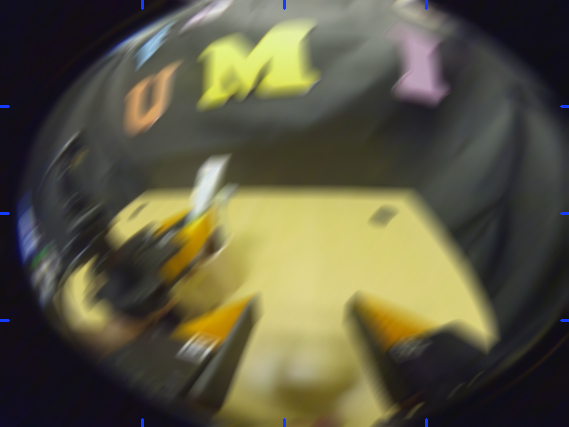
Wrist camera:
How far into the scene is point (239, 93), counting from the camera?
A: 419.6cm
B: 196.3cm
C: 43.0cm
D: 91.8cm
C
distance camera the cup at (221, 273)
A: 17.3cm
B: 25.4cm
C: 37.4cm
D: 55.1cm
B
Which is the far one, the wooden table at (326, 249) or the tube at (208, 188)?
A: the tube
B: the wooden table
B
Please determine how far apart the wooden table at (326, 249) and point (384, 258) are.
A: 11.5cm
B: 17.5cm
A
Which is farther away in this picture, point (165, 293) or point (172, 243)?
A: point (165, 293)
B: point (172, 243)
B
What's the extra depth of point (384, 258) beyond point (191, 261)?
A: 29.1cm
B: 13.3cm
B
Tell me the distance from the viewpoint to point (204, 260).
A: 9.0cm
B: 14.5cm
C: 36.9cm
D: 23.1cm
D
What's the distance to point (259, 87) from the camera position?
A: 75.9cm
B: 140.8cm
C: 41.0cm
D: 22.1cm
C
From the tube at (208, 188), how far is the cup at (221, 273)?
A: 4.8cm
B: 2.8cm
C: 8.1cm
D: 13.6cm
D
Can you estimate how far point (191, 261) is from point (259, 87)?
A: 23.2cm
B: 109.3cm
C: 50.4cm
C
